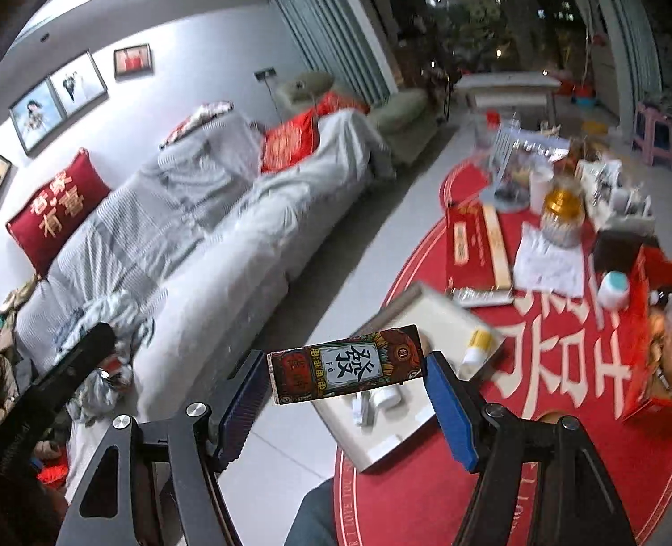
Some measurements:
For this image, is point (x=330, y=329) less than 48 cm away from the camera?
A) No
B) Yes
A
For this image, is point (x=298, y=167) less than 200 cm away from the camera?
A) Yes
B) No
A
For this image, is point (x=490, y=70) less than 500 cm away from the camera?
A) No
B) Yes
B
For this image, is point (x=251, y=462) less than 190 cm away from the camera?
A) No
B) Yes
B
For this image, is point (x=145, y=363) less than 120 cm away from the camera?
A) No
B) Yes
B
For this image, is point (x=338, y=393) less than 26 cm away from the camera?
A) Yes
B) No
A
